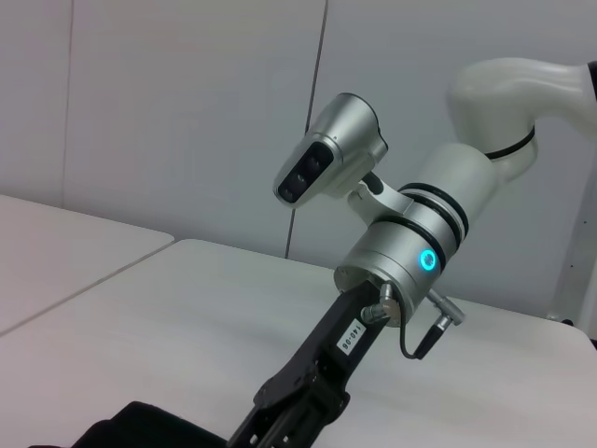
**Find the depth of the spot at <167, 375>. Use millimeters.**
491 mm

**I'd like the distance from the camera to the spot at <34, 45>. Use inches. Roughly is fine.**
34 in

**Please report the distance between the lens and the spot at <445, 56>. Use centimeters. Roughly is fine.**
76 cm

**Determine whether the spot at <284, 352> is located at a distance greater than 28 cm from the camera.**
yes

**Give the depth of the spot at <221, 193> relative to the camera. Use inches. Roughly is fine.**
34 in

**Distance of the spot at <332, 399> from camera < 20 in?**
yes

